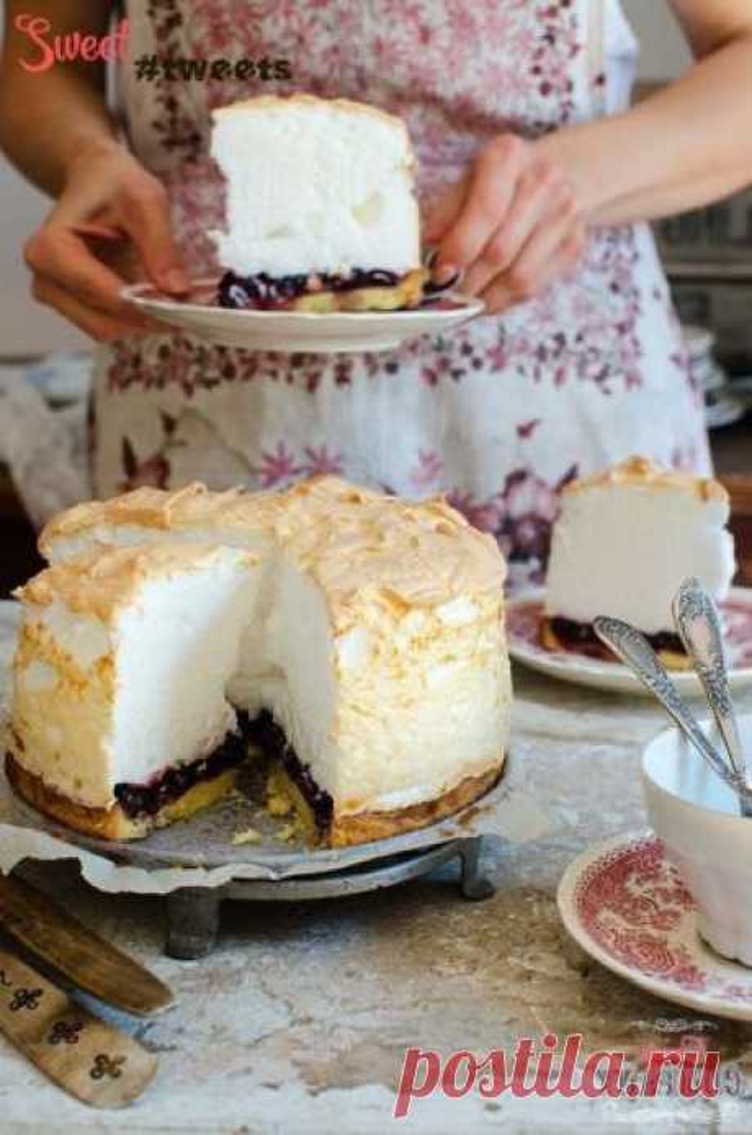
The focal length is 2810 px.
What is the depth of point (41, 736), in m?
1.201
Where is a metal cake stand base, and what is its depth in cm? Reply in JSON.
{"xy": [303, 888], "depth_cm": 115.0}
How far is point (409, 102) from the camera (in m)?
1.685
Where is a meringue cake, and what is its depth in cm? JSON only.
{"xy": [264, 659], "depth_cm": 126.2}
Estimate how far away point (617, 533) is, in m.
1.517
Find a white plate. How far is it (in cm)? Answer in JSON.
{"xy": [299, 323], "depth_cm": 138.6}
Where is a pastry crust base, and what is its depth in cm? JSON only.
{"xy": [226, 782], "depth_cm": 124.7}
